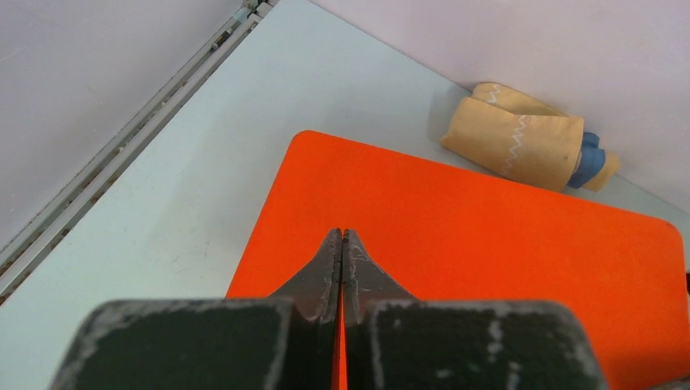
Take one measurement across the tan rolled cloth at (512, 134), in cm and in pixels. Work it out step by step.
Real span ≈ 21.0 cm
Opposite edges: (455, 110), (611, 176)
Span in pixels = √((611 − 455)² + (176 − 110)²) = 169 px
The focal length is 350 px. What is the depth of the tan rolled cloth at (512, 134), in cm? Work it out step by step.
Distance = focal length × real span ÷ span in pixels = 350 × 21.0 ÷ 169 = 43.5 cm
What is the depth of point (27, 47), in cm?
29.7
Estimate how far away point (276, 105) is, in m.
0.459
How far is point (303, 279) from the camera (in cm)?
9.2
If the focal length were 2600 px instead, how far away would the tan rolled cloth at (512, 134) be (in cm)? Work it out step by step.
Distance = focal length × real span ÷ span in pixels = 2600 × 21.0 ÷ 169 = 323.1 cm
